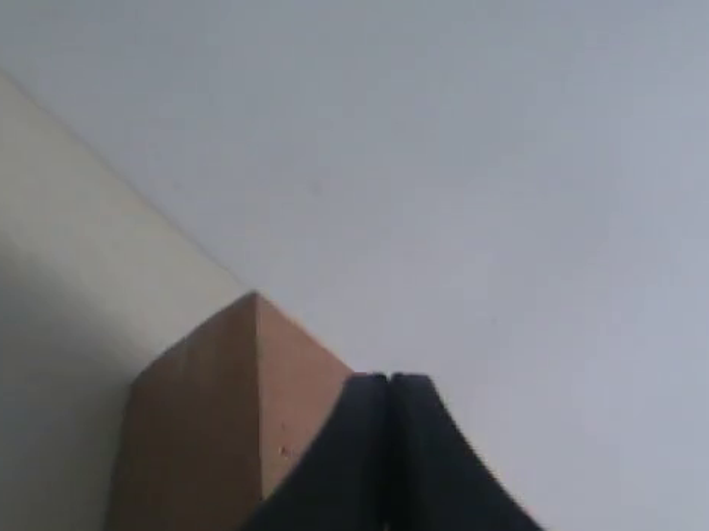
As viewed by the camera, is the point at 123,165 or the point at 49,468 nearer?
the point at 49,468

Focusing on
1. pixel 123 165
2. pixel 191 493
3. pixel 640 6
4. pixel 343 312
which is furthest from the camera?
pixel 343 312

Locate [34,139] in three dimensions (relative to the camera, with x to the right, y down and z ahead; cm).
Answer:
(-25.0, -9.9, 59.6)

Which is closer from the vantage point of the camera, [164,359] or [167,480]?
[167,480]

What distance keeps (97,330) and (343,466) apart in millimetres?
449

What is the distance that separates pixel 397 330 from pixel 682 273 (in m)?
0.291

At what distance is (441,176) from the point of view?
67.7 cm

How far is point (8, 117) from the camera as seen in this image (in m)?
0.588

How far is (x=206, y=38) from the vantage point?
0.609 m

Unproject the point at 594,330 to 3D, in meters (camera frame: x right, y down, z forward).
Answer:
(0.249, 0.067, 0.769)

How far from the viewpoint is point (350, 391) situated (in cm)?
10.9

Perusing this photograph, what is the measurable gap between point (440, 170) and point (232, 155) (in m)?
0.187

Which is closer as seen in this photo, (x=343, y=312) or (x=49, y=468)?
(x=49, y=468)

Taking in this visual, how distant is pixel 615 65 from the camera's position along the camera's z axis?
62.8cm

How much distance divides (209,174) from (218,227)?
0.054 m

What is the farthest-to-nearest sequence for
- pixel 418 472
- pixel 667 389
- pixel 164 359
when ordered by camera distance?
pixel 667 389, pixel 164 359, pixel 418 472

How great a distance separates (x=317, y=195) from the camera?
68.4 centimetres

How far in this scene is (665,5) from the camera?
604mm

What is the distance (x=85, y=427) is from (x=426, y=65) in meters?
0.386

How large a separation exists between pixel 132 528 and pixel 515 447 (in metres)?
0.556

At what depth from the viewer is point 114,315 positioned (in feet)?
1.739

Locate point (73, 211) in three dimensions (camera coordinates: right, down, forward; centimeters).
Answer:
(-21.2, -4.2, 57.6)

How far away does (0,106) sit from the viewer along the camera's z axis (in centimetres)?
59.2
